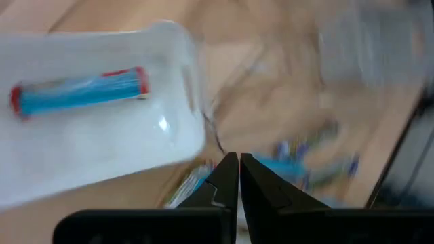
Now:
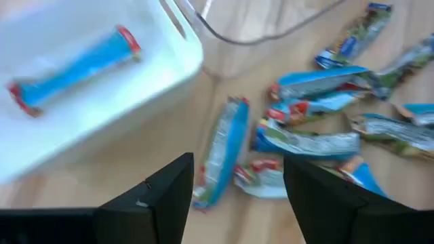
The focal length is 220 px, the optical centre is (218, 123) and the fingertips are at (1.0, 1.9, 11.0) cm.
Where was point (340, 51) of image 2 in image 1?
[295, 147]
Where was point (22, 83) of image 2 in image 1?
[26, 91]
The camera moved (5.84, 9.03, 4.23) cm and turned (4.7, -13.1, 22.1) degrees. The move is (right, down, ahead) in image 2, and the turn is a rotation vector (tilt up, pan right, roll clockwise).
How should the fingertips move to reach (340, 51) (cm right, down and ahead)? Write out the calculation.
Same point in image 1: (295, 147)
Lens distortion: small
Without the rotation = (295, 147) rotated by (-4.7, 13.1, -22.1) degrees = (365, 124)
Parallax in y = 124 − 51 = 73 px
Pixels from centre = 124 − 123 = 1 px
Depth = (focal length × move down − pixels from centre × move ahead) ÷ parallax = (220 × 9.03 − 1 × 4.23) ÷ 73 = (1986.6 − 4.23) ÷ 73 = 1982.37 ÷ 73 = 27.2 cm
Right of the camera = (x − centre x) × depth ÷ focal length = (340 − 218) × 27.2 ÷ 220 = 15.1 cm
Down from the camera = (y − centre y) × depth ÷ focal length = (51 − 123) × 27.2 ÷ 220 = -8.9 cm
Offset = (right, down, depth) − fingertips = (15.1, -8.9, 27.2) − (1.0, 1.9, 11.0) = (14.1, -10.8, 16.2) cm
Is that point where the fingertips would close? no
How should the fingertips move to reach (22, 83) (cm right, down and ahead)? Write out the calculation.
Same point in image 1: (26, 91)
Lens distortion: small
Without the rotation = (26, 91) rotated by (-4.7, 13.1, -22.1) degrees = (104, 167)
Parallax in y = 167 − 83 = 84 px
Pixels from centre = 167 − 123 = 44 px
Depth = (focal length × move down − pixels from centre × move ahead) ÷ parallax = (220 × 9.03 − 44 × 4.23) ÷ 84 = (1986.6 − 186.12) ÷ 84 = 1800.48 ÷ 84 = 21.4 cm
Right of the camera ≈ -19.3 cm
Down from the camera ≈ -4.0 cm
Offset = (right, down, depth) − fingertips = (-19.3, -4.0, 21.4) − (1.0, 1.9, 11.0) = (-20.3, -5.9, 10.4) cm
Is that point where the fingertips would close? no
